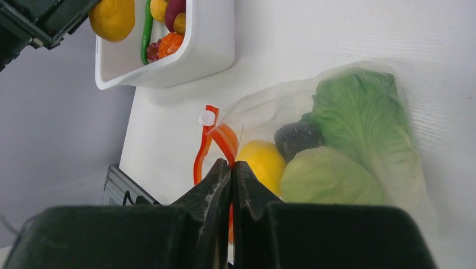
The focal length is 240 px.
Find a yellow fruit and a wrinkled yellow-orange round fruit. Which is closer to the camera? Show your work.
Yellow fruit: pixel (113, 14), depth ≈ 29.8 cm
Wrinkled yellow-orange round fruit: pixel (159, 14), depth ≈ 57.3 cm
Compare the depths: 29.8 < 57.3
Closer: yellow fruit
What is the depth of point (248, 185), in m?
0.099
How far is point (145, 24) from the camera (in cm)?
60.2
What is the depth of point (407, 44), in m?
0.308
